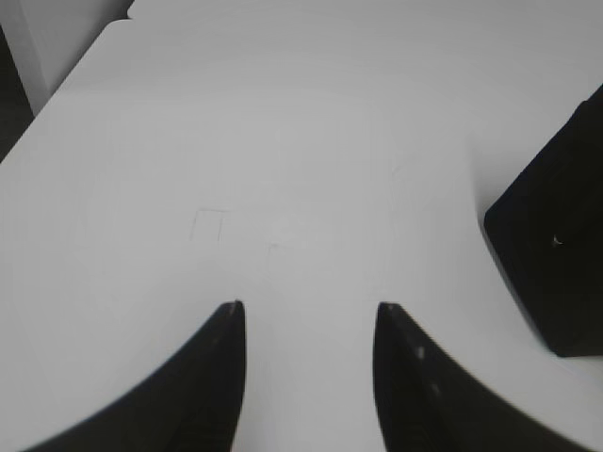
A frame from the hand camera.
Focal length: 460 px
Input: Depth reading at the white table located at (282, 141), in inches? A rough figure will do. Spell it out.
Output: eighteen inches
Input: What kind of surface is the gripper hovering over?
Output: A plain white tabletop
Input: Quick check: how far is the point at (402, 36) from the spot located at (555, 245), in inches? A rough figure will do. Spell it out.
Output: sixteen inches
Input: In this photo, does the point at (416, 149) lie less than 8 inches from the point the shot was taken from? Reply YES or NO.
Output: NO
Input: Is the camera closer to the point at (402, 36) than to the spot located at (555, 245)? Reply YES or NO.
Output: NO
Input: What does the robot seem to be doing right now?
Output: Unclear; its gripper is open and empty
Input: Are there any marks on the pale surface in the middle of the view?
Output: Yes, there are a few faint, thin lines on it.
